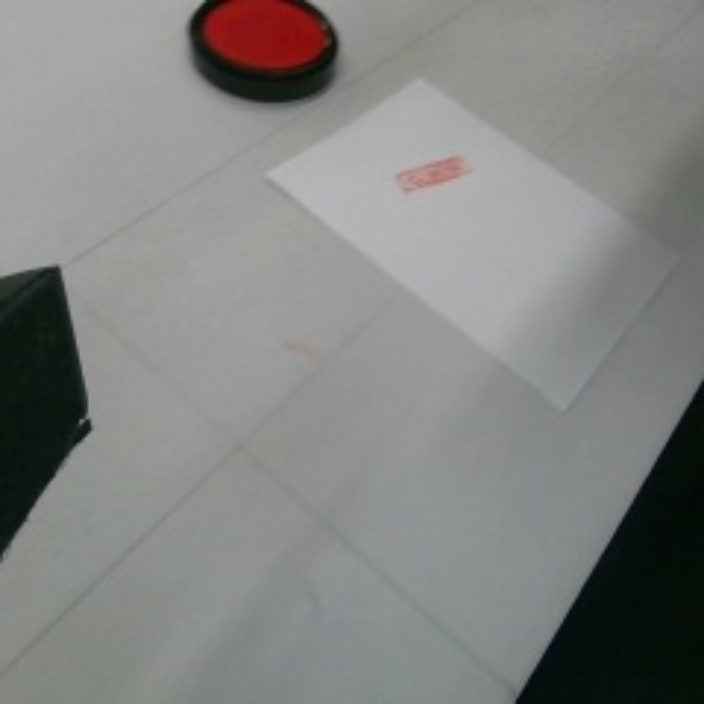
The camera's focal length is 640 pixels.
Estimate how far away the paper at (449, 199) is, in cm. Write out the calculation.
Actual size ≈ 14.7 cm
Endpoints: (352, 123), (620, 333)
Apparent size = √((620 − 352)² + (333 − 123)²) = 340 px
Depth = focal length × actual size ÷ apparent size = 640 × 14.7 ÷ 340 = 27.7 cm
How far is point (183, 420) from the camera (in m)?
0.203
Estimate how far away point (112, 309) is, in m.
0.220
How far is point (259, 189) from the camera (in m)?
0.259
